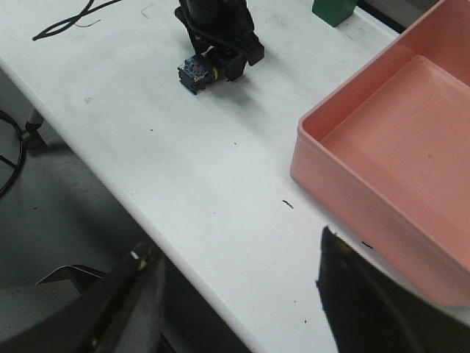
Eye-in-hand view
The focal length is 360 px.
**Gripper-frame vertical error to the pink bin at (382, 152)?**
73 millimetres down

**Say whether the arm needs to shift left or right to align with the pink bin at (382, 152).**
right

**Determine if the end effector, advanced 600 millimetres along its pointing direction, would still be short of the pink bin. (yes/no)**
no

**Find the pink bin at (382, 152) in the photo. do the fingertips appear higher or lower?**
lower

